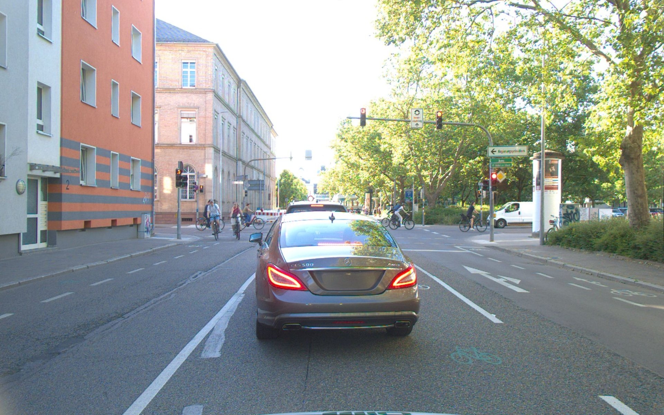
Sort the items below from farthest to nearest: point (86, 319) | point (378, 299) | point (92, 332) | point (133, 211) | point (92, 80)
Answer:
point (133, 211) → point (92, 80) → point (86, 319) → point (92, 332) → point (378, 299)

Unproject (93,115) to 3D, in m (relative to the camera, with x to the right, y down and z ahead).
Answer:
(-8.79, -3.03, 20.08)

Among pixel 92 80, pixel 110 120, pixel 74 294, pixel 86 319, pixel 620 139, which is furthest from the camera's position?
pixel 110 120

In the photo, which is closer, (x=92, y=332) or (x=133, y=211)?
(x=92, y=332)

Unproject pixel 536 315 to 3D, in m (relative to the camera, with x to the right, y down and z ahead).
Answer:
(2.92, 1.56, 8.21)

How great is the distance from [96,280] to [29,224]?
5.37 meters

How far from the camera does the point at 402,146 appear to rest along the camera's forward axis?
54.1 meters

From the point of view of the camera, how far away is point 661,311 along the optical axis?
8803mm

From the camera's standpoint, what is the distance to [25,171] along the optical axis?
15554mm

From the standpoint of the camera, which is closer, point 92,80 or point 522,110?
point 92,80

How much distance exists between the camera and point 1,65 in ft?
48.2

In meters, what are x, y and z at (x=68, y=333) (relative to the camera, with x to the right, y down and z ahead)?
(-3.38, 1.55, 7.02)

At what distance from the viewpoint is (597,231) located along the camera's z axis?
19369mm

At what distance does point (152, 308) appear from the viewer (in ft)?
28.3

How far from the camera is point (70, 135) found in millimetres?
18336

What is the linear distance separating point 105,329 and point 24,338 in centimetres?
91

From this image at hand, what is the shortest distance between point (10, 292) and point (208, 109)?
115ft

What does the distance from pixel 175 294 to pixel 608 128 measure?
48.2 ft

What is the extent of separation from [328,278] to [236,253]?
13670 millimetres

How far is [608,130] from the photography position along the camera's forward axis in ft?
58.7

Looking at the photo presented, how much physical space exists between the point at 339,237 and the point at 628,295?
7.34 metres

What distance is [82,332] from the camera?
7.05 metres

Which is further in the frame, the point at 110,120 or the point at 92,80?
the point at 110,120
